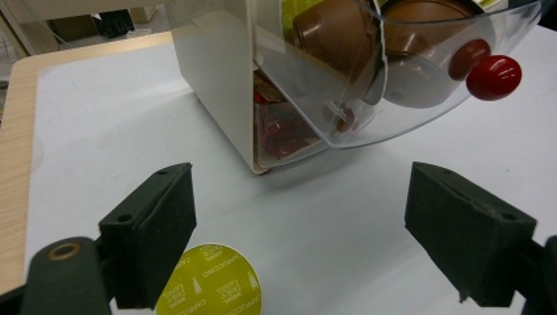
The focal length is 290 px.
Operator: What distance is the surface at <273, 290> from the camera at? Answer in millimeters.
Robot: 172
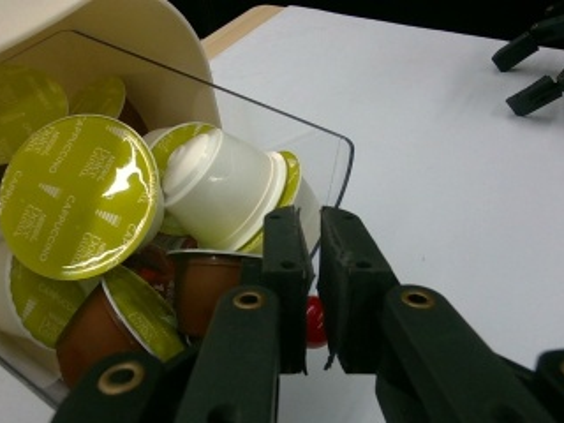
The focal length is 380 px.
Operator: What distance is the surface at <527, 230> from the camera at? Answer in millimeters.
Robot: 291
